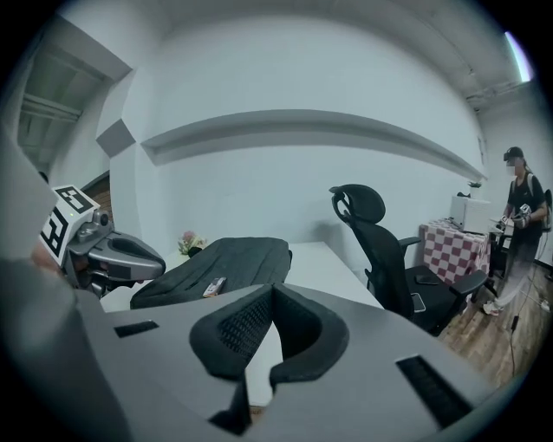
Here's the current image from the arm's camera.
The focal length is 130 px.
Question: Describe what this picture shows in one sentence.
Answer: A wide-angle gripper camera looks across a room where dark fabric lies on a white surface beside a black office chair, with another gripper-like device on the left and a person in a cap near a checkered cloth on the right.

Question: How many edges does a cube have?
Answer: A cube has 12 edges.

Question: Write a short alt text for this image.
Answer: Fisheye view from a gripper of a white-walled room with a table, dark fabric, an office chair and a person standing at the right.

Question: Tell me how far it is between pixel <215, 302> and the point seen at <227, 262>.
Answer: about 14.0 inches

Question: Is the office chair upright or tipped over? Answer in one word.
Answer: Upright

Question: Depth to the point seen at <227, 262>, please.
Answer: about 15.5 inches

